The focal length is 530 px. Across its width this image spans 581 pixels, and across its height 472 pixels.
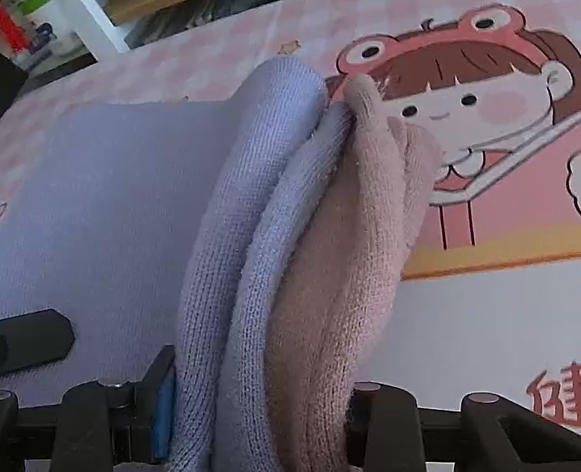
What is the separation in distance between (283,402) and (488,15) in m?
0.341

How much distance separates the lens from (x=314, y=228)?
0.134m

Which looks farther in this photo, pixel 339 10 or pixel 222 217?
pixel 339 10

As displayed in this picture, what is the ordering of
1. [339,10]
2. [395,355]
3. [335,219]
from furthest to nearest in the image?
[339,10]
[395,355]
[335,219]

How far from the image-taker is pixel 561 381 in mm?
182

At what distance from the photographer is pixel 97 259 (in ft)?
0.560

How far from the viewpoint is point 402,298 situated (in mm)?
236

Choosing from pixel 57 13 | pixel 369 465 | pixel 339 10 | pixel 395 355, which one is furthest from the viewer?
pixel 57 13

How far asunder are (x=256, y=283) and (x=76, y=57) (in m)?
0.684

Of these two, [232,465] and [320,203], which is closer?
[232,465]

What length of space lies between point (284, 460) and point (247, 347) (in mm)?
26

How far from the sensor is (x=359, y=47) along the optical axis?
38.6 centimetres

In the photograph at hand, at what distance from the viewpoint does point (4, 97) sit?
0.669 meters

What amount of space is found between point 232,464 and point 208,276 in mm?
46

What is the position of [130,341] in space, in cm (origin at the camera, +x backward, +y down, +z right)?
(-14.7, 3.0, -4.5)

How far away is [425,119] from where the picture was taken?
1.000ft

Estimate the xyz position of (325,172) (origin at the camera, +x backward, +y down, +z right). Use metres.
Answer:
(-0.140, -0.017, 0.009)

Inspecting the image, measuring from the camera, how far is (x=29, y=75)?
0.716 metres

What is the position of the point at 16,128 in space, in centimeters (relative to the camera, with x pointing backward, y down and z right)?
(-59.2, -13.4, -33.3)

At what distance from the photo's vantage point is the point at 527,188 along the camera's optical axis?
244 mm

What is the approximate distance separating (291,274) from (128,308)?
55mm

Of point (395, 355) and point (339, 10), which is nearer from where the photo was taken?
point (395, 355)
